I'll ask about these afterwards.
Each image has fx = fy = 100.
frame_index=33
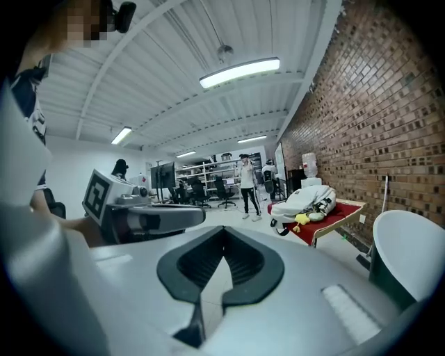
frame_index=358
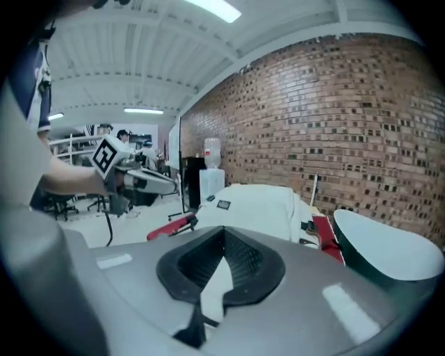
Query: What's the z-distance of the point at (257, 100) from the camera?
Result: 1.11 m
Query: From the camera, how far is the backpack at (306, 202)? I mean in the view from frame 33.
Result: 0.57 m
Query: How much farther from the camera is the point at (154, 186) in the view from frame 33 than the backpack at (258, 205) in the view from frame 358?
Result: 2.44 m
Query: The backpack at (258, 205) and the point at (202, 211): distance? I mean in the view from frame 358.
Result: 0.19 m
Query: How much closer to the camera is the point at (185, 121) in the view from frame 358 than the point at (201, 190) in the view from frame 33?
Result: 1.11 m
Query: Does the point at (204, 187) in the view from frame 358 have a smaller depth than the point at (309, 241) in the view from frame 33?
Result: no
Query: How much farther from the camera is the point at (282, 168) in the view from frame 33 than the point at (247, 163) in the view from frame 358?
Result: 1.04 m
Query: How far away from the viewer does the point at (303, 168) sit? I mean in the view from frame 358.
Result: 0.85 m
